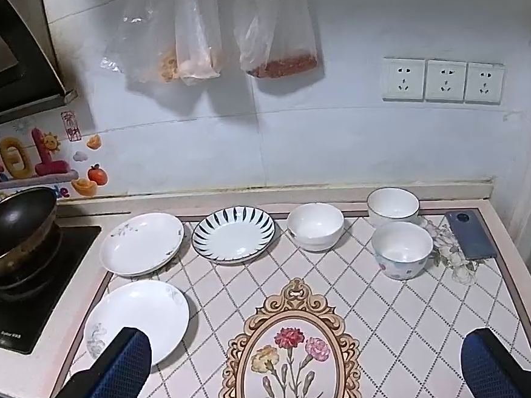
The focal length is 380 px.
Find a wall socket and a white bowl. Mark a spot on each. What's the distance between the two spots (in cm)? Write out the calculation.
Wall socket: pixel (485, 78), depth ~ 70.6 cm
White bowl: pixel (316, 225), depth ~ 78.8 cm
Offset in the image plane ~ 48.5 cm
Depth offset = 78.8 - 70.6 = 8.2 cm
Total distance = sqrt(offset in the image plane**2 + depth offset**2) = sqrt(48.5**2 + 8.2**2) = 49.2 cm
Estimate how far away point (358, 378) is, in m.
0.547
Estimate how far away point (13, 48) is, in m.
0.528
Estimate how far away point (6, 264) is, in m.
0.613
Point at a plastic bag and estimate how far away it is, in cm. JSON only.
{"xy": [272, 23], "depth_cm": 61.3}
